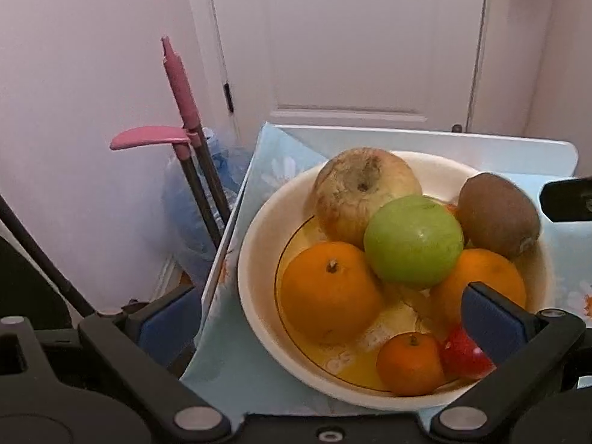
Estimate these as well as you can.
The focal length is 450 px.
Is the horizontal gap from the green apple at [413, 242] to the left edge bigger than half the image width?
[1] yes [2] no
[1] yes
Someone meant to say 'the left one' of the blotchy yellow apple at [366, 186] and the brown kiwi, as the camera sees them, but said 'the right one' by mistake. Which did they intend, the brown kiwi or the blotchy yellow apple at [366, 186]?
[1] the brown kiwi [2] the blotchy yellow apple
[2] the blotchy yellow apple
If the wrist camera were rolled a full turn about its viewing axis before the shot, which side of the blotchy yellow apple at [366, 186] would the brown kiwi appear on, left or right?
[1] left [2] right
[2] right
